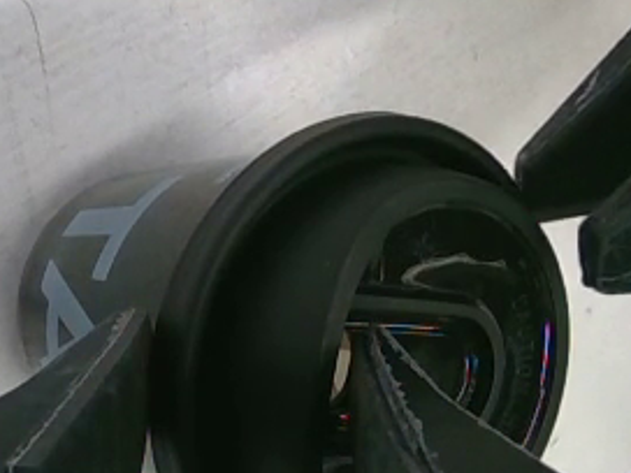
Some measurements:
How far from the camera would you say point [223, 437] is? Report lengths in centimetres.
Around 13.7 cm
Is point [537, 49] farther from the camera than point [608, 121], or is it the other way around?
Point [537, 49]
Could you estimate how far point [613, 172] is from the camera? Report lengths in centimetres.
Around 18.8 cm
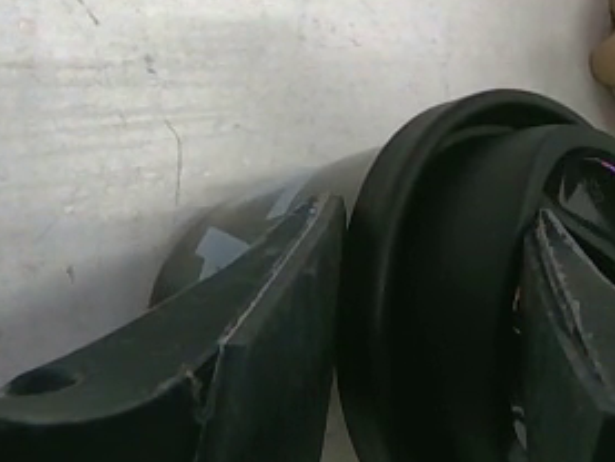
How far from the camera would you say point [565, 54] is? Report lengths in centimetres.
Around 35.5 cm
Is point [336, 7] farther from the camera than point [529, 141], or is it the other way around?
Point [336, 7]
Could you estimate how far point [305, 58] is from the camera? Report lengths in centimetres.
Around 25.4 cm
